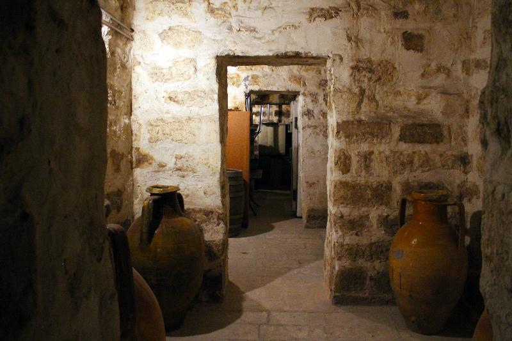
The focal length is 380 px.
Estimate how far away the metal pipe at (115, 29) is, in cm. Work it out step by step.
Opposite edges: (102, 21), (133, 39)
Actual size ≈ 19.9 cm
Apparent size = √((133 - 102)² + (39 - 21)²) = 36 px
Depth = focal length · actual size / apparent size = 380 · 19.9 / 36 = 210.1 cm
